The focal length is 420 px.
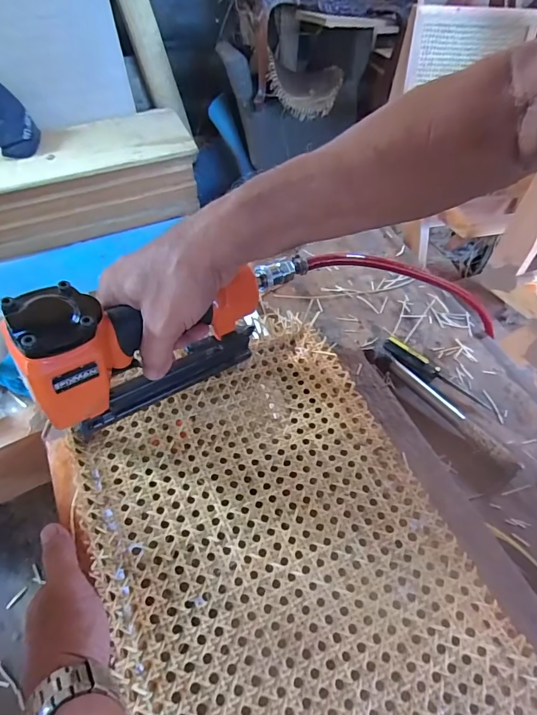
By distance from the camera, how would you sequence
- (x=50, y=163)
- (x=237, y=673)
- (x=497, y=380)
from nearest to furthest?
(x=237, y=673), (x=497, y=380), (x=50, y=163)

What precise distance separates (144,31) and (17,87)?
0.544 metres

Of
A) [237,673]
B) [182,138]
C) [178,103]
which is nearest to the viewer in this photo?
[237,673]

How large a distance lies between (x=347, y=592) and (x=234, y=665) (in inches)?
4.13

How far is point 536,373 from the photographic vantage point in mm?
1275

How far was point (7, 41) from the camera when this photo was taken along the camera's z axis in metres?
1.553

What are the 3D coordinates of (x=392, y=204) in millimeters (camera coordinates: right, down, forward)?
(91, -113, 325)

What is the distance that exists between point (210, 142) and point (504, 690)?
7.615 ft

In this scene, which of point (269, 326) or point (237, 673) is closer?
point (237, 673)

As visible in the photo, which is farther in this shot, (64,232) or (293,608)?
(64,232)

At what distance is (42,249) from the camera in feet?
5.525

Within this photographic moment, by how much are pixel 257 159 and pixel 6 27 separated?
3.291ft

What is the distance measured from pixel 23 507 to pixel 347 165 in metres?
0.491

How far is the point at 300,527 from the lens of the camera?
0.374 meters

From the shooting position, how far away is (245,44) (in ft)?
6.025

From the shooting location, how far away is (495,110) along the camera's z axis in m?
0.283

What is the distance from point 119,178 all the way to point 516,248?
4.570ft

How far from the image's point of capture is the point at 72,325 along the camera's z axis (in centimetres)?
27.6

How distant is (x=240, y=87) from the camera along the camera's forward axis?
5.745 feet

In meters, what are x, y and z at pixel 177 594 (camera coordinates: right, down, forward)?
(-0.073, 0.190, 0.327)

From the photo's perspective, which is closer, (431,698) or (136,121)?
(431,698)

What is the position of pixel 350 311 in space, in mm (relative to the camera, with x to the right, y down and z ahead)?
(132, -73, 699)

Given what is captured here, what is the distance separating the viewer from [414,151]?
0.291m
